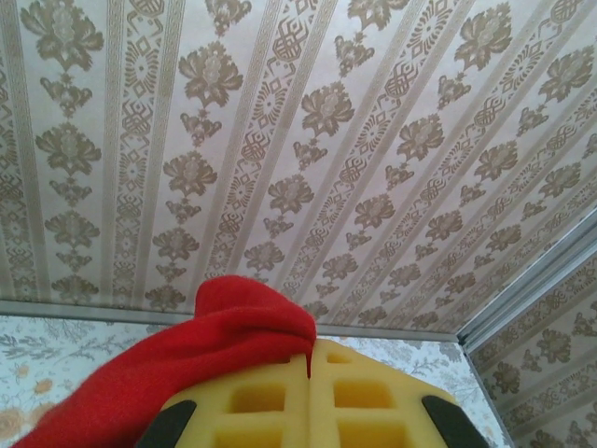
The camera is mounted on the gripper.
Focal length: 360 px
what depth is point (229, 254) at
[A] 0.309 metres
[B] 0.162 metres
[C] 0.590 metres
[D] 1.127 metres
[C]

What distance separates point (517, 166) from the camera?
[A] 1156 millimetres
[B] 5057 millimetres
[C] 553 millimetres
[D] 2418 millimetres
[C]

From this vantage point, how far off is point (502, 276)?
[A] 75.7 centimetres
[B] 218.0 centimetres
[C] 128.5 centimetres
[A]

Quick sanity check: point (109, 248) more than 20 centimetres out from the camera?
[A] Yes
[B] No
[A]

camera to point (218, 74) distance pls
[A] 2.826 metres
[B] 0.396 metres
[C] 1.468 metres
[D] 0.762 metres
[B]

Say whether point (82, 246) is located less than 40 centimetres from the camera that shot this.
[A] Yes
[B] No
[B]

